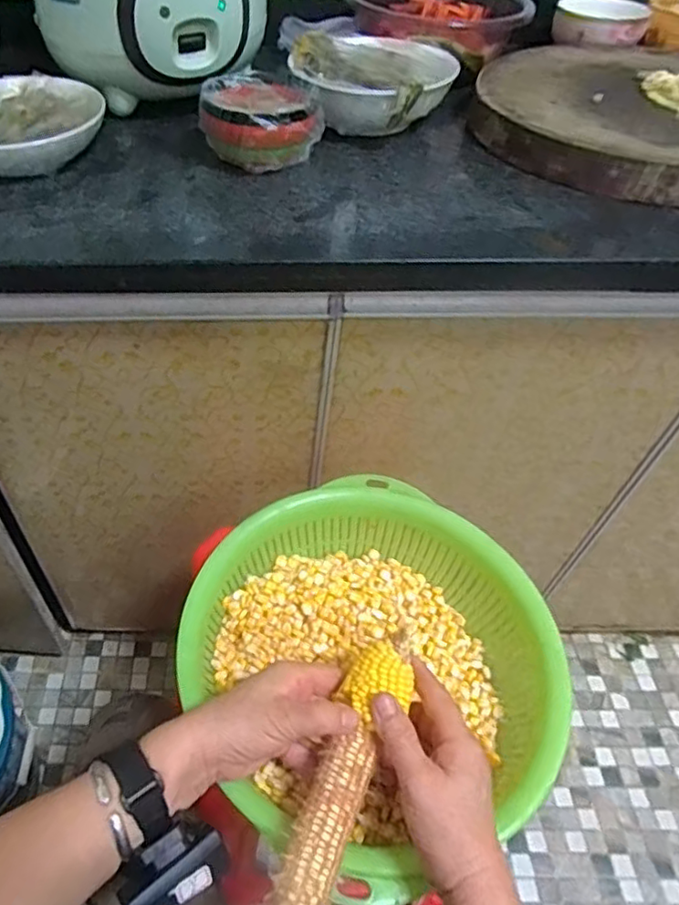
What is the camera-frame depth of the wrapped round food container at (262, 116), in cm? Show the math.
Edge pixels: (198, 123), (324, 123)
Physical size across the line of sight ≈ 12.5 cm
Size in the image = 324 - 198 = 126 px
Focal length ≈ 600 px
Distance from the camera = focal length * physical size / size in the image = 600 * 12.5 / 126 = 59.5 cm
